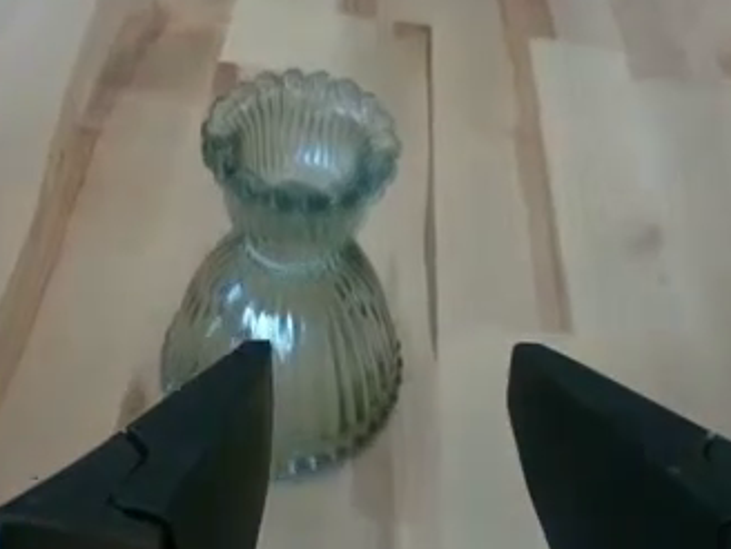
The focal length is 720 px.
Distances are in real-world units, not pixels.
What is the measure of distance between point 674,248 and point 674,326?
0.115 ft

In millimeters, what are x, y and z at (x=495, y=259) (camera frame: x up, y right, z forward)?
(5, 45, 255)

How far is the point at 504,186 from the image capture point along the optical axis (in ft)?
0.906

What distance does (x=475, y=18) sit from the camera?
335mm

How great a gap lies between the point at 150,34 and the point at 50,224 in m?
0.107

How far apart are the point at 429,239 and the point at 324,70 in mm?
94

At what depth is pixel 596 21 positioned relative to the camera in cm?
34.6

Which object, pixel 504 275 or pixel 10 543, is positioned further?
pixel 504 275

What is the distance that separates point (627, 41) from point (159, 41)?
0.705 feet

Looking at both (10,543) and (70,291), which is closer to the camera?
(10,543)

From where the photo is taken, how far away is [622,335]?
24.4cm

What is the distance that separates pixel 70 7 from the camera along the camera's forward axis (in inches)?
11.90

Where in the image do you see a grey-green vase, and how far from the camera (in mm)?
(286, 273), 167 mm

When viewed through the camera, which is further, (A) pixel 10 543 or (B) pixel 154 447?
(B) pixel 154 447

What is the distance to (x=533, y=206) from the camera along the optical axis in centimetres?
27.3

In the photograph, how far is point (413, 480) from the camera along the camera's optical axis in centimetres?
20.6

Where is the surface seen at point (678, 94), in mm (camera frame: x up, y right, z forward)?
(79, 138, 321)

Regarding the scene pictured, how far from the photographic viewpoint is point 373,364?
191 millimetres
